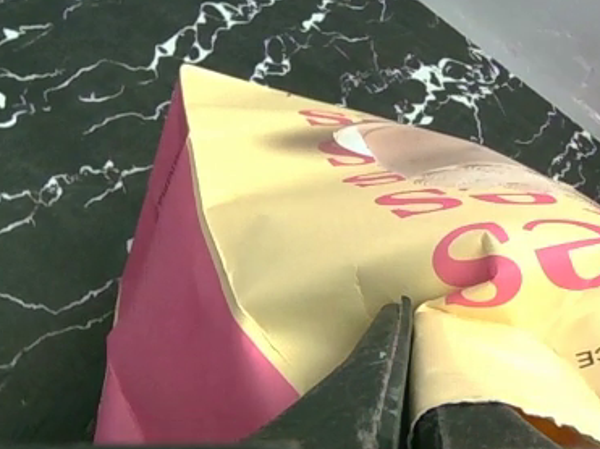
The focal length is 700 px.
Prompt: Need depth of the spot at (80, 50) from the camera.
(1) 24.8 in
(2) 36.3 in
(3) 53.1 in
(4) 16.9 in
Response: (4)

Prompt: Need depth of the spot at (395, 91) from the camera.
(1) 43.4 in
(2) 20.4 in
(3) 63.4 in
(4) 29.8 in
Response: (2)

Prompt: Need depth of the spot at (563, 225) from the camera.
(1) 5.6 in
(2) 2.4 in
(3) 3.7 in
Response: (1)

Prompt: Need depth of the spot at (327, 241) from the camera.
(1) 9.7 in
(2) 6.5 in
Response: (2)

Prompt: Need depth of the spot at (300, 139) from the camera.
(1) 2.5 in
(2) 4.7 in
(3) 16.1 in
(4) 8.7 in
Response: (4)

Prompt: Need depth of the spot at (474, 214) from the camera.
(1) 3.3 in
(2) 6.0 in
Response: (2)

